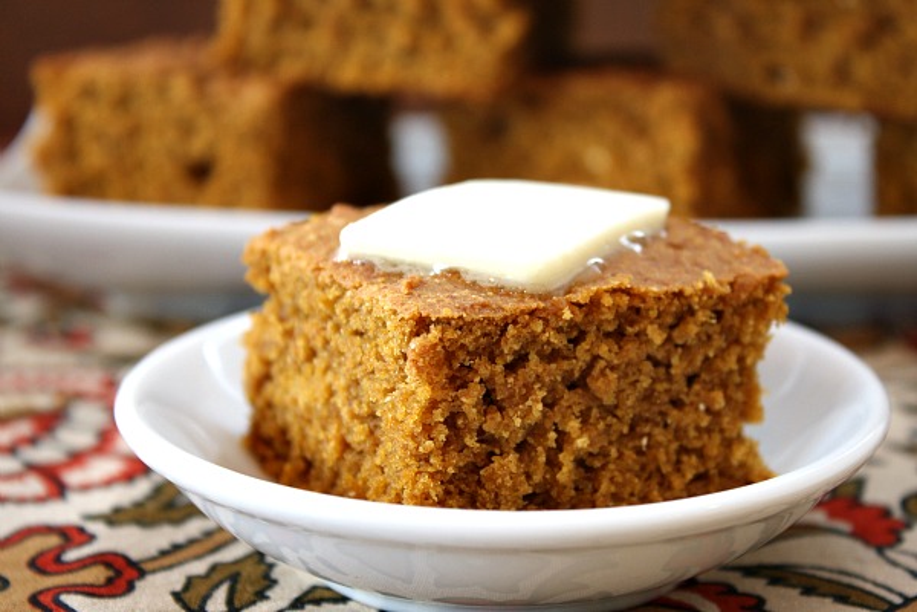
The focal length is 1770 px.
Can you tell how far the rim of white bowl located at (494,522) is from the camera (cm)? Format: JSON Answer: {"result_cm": 23.4}
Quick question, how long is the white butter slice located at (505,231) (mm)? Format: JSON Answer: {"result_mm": 50}
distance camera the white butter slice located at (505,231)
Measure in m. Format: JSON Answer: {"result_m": 0.271}
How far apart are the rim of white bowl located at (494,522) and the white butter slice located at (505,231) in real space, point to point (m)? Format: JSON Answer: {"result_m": 0.054}
